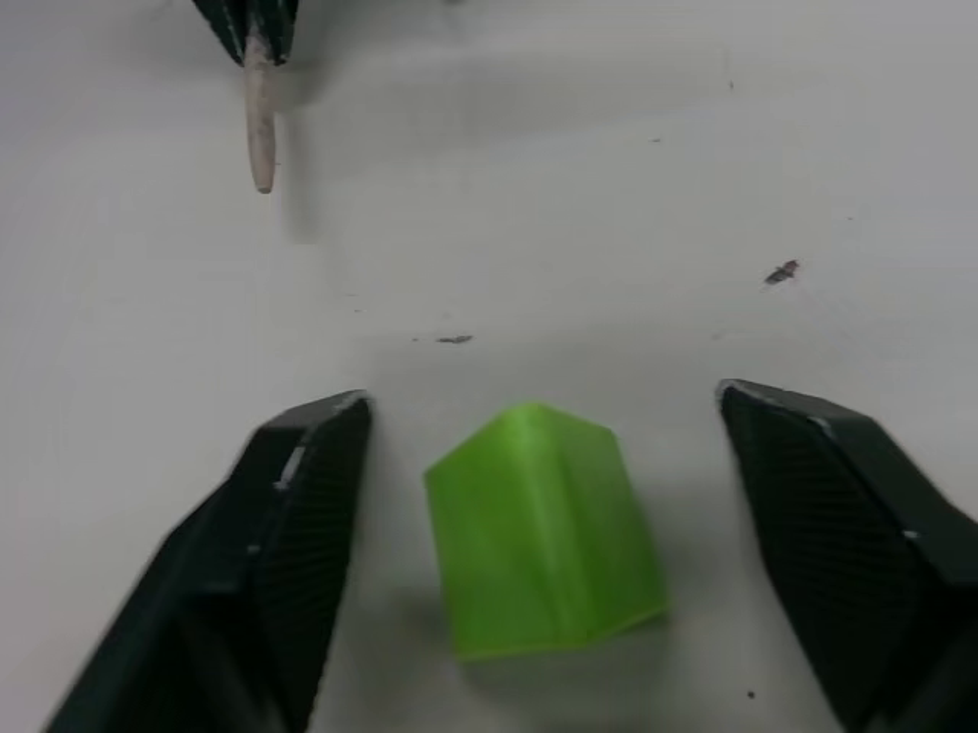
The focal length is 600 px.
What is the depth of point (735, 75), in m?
0.127
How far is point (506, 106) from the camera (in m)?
0.126
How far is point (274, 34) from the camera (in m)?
0.113
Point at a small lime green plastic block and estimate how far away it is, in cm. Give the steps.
Position in the image: (547, 564)
Edges: (516, 406), (566, 648)
Span in the image = sqrt((566 - 516)^2 + (648 - 406)^2) = 247 px
Real span ≈ 3.0 cm
Distance from the camera = focal length * real span / span in the image = 600 * 3.0 / 247 = 7.3 cm
